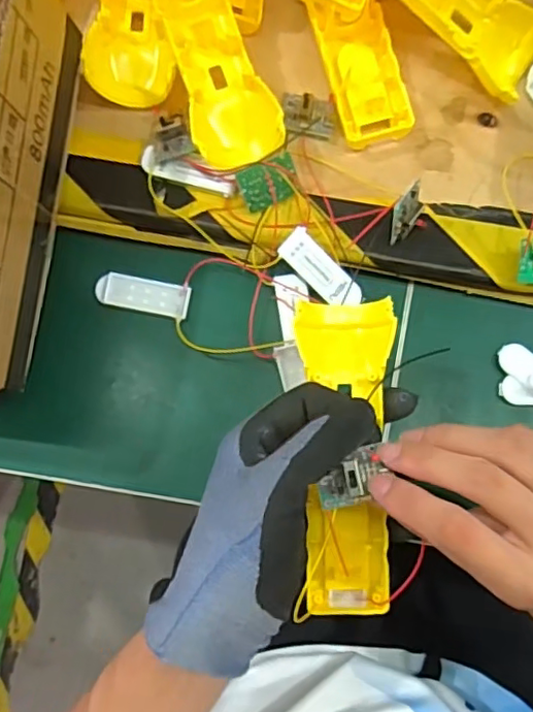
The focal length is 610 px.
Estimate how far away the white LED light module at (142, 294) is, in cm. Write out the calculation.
Edges: (95, 285), (189, 304)
Real size: about 6.0 cm
Size in pixels = sqrt((189 - 95)^2 + (304 - 285)^2) = 96 px
Depth = focal length * real size / size in pixels = 610 * 6.0 / 96 = 38.1 cm
